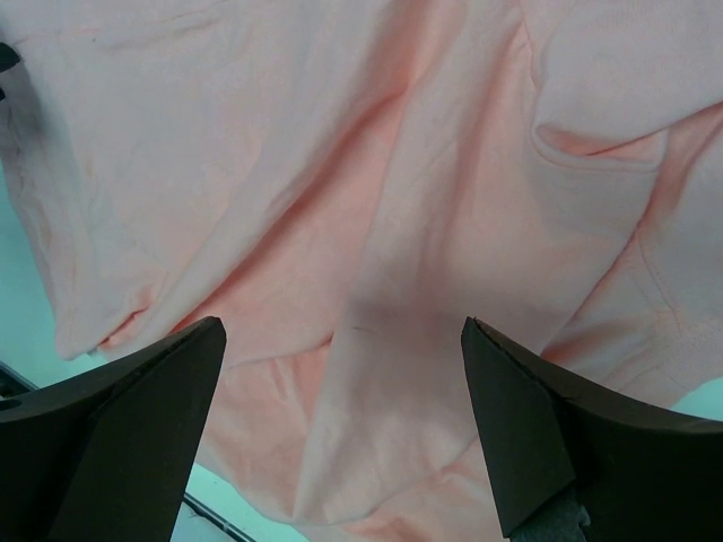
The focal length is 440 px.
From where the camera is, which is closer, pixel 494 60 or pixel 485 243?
pixel 494 60

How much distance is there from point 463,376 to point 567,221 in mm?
99

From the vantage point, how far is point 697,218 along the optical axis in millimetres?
172

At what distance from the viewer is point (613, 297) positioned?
195mm

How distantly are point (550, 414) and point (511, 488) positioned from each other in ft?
0.10

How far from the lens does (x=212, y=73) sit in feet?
0.82

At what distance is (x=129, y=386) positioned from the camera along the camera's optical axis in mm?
88

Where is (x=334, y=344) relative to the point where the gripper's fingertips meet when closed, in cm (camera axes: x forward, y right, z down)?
(9.1, -0.8, 2.0)

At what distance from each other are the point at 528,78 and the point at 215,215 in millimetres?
190

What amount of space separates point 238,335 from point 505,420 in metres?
0.21

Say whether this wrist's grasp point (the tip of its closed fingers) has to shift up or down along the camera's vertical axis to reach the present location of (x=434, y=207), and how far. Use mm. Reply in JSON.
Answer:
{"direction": "up", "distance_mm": 50}

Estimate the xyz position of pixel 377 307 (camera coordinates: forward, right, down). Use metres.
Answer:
(0.229, 0.008, 0.015)

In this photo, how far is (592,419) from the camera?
68mm

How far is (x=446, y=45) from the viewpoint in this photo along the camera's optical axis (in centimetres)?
19.6

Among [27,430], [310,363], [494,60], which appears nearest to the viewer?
[27,430]

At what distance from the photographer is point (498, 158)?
0.656 feet

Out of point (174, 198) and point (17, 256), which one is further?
point (17, 256)

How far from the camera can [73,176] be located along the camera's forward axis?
338 mm

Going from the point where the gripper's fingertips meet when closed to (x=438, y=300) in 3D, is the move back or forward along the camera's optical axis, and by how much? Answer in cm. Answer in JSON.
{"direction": "forward", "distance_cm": 8.2}

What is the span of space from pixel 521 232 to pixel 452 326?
62mm

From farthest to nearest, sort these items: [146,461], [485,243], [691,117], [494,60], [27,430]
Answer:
[485,243] > [494,60] > [691,117] > [146,461] > [27,430]

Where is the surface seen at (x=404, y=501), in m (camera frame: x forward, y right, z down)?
(0.272, 0.027, 0.138)

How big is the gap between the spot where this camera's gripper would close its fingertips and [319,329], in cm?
11.2

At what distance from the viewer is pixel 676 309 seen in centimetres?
18.5

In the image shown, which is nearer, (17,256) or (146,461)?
(146,461)

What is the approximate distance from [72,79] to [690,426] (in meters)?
0.38

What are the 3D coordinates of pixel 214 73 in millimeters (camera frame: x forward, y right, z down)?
(250, -84, -116)
